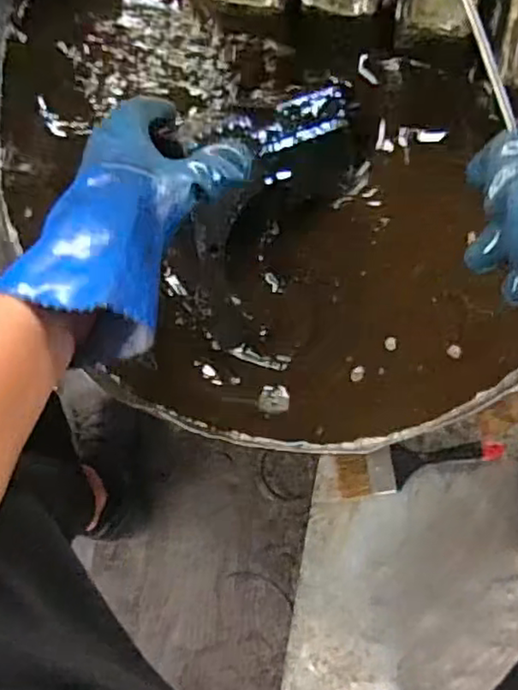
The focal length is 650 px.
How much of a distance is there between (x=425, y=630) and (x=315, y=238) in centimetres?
53.1

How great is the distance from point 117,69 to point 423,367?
1.249 feet

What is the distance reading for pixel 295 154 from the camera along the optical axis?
584 mm

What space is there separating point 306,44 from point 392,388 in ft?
1.348

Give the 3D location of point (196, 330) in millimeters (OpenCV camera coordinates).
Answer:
(-54, -11, 573)

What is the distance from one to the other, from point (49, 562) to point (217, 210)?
0.309 metres

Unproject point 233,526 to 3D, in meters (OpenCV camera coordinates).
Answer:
(-0.034, 0.245, 0.848)

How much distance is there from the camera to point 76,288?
1.248ft

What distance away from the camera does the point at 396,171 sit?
560 mm

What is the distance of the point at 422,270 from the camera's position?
54.2cm

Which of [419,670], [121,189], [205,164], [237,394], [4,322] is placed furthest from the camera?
[419,670]

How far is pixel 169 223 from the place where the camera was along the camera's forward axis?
1.453 ft

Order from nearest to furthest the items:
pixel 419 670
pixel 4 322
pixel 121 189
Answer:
pixel 4 322
pixel 121 189
pixel 419 670

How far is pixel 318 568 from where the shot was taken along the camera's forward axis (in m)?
0.816

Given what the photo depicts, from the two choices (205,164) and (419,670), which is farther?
(419,670)

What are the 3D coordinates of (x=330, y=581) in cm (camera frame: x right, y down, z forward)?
(9.4, 31.0, 81.4)

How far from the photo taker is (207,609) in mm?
840

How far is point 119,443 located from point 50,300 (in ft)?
1.592

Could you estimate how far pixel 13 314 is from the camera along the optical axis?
1.220 ft

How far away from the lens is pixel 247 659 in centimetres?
82.3

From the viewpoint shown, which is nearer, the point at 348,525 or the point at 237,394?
the point at 237,394

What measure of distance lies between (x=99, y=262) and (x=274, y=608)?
0.595 m

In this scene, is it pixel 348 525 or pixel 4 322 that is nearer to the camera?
pixel 4 322
